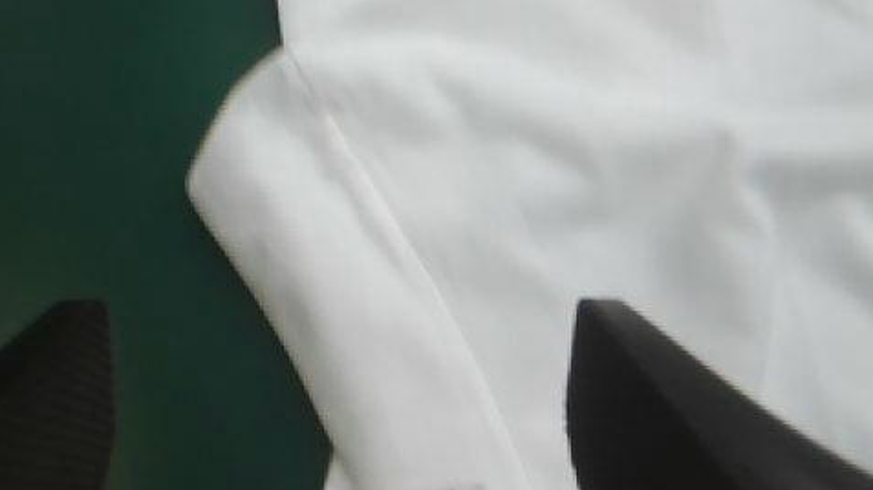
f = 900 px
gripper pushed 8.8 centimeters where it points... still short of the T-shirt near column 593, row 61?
Yes

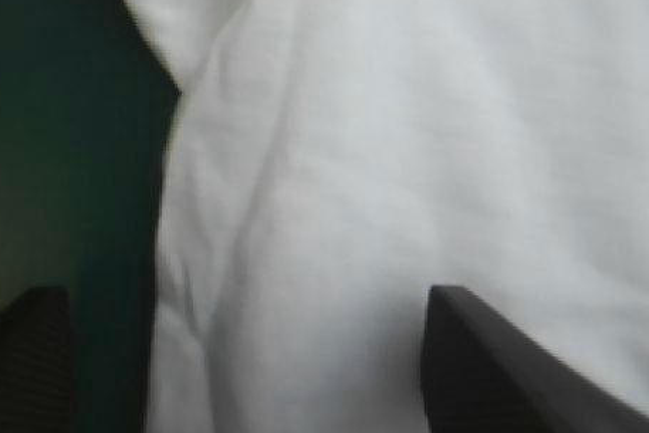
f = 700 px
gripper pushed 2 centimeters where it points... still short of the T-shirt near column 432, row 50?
Yes

